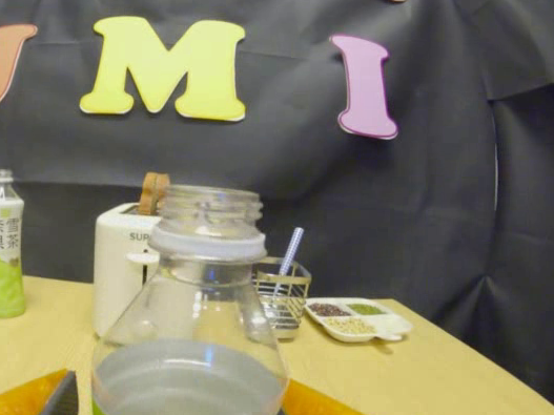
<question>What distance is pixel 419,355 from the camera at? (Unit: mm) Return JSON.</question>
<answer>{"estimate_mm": 416}</answer>
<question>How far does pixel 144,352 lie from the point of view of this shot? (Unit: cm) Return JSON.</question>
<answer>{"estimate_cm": 8.6}</answer>
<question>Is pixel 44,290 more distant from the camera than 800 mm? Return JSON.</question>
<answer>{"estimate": false}</answer>
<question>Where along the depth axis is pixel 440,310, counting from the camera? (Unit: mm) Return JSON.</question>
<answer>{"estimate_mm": 808}</answer>
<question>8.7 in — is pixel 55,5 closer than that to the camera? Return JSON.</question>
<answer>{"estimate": false}</answer>
